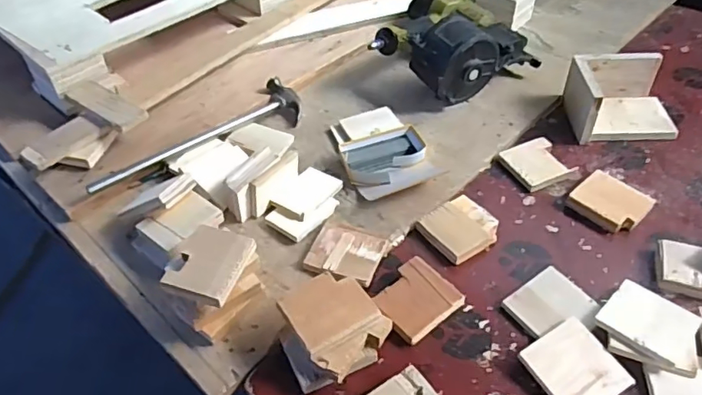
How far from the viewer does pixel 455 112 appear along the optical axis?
927 millimetres

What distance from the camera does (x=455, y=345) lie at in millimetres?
636

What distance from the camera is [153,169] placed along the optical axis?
81.8 centimetres

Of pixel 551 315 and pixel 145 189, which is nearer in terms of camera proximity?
pixel 551 315

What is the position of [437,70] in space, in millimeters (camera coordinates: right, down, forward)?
(138, -203, 880)

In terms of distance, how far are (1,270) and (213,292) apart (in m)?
1.12

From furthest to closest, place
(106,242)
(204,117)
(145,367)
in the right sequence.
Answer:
(145,367) > (204,117) > (106,242)

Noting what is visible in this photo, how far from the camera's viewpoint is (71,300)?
1.36 metres

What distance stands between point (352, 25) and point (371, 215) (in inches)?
18.39

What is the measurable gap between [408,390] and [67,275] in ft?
3.75

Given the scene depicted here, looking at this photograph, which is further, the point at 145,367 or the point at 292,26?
the point at 145,367

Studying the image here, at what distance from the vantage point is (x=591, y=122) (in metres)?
0.84

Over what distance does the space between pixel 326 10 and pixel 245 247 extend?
2.056ft

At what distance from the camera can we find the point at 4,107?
93.3 cm

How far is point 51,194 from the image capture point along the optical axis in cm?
78.6

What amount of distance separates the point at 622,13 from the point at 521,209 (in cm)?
61.8

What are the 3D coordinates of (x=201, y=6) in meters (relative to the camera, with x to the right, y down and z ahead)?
(-0.267, -0.341, 0.981)

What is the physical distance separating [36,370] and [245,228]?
0.85m

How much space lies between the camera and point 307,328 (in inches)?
23.35

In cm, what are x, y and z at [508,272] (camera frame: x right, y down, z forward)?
(20.3, 9.6, 70.6)

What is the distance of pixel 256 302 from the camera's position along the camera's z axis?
2.220ft

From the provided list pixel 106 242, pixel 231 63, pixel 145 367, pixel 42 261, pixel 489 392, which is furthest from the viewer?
pixel 42 261

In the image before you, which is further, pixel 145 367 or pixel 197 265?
pixel 145 367
